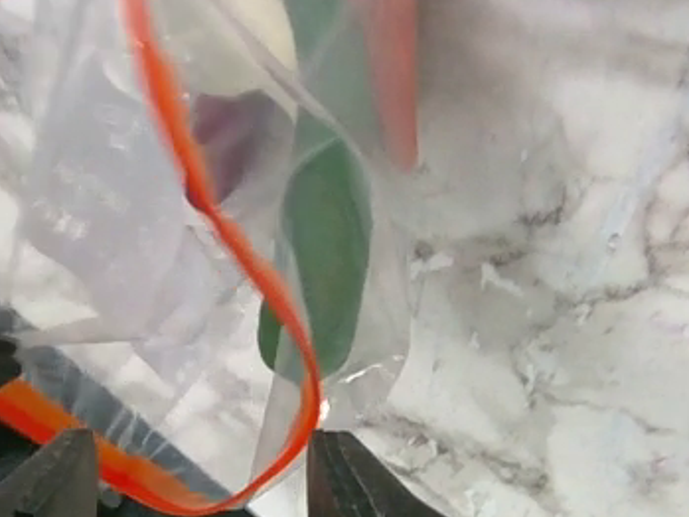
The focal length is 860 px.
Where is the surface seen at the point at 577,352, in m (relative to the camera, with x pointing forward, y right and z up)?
(0.301, 0.078, -0.033)

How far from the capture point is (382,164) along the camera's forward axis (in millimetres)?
319

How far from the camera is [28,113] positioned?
441mm

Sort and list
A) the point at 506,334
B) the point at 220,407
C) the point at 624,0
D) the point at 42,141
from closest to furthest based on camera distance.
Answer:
the point at 624,0
the point at 506,334
the point at 220,407
the point at 42,141

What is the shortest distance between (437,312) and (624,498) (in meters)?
0.092

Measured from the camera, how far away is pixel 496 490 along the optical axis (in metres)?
0.331

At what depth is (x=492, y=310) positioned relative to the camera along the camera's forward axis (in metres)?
0.316

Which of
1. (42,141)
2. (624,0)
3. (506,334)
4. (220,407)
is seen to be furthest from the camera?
(42,141)

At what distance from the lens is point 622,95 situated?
275 millimetres

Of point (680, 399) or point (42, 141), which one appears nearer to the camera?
point (680, 399)

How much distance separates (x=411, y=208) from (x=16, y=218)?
0.255m

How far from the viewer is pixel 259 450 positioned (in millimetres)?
401

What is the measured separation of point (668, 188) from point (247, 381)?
0.204 metres

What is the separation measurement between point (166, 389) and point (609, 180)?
246 mm

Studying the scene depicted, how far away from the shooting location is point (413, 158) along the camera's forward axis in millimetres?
319

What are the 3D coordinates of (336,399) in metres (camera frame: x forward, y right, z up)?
(0.365, -0.004, -0.061)

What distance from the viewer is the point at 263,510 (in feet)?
1.346

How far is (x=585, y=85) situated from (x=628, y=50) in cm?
1.6

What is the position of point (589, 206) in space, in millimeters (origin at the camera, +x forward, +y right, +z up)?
(287, 77, 16)

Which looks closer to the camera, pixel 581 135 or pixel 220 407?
pixel 581 135

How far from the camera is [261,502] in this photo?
0.411 metres
